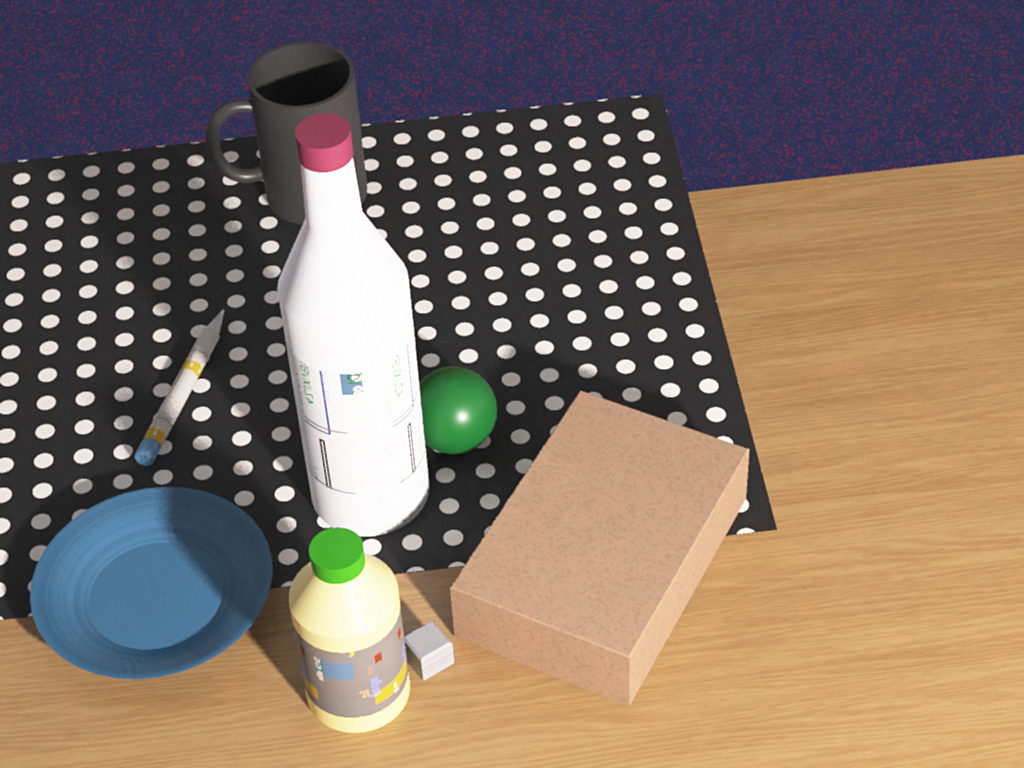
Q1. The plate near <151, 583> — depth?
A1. 4.3ft

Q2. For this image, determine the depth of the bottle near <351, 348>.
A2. 4.0ft

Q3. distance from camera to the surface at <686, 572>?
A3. 4.1ft

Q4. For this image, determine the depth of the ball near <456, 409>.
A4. 4.4ft

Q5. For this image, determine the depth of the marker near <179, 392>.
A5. 4.6ft

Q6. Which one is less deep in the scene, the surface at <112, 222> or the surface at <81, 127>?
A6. the surface at <112, 222>

